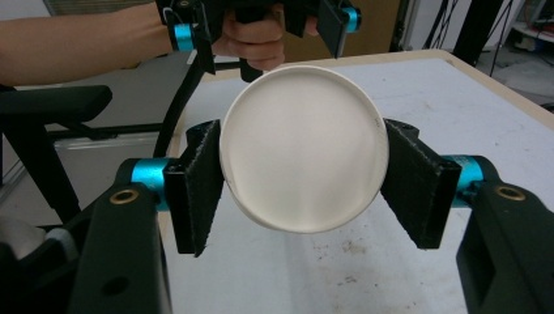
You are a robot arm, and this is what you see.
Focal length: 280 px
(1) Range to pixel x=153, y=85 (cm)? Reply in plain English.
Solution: Along the camera's viewing axis, pixel x=153, y=85 is 201.0cm out.
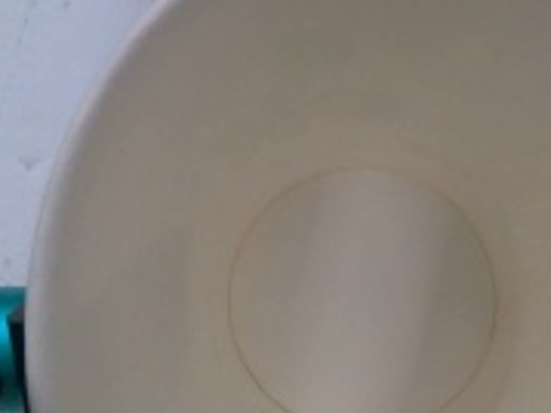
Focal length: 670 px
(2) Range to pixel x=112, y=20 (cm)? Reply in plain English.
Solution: Along the camera's viewing axis, pixel x=112, y=20 is 20.8cm out.
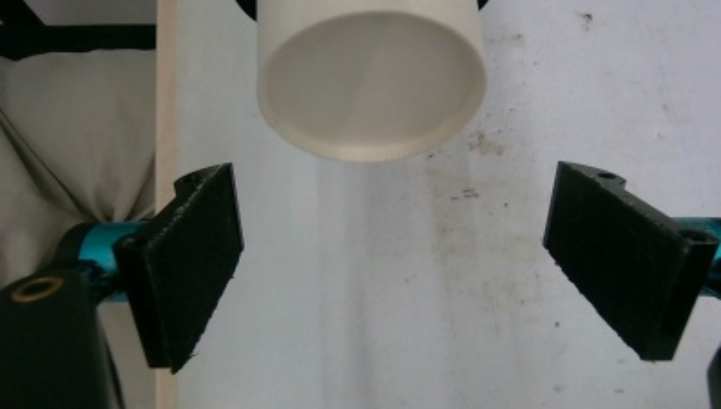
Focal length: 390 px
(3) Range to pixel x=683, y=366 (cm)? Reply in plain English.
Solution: Along the camera's viewing axis, pixel x=683, y=366 is 20.5cm out.
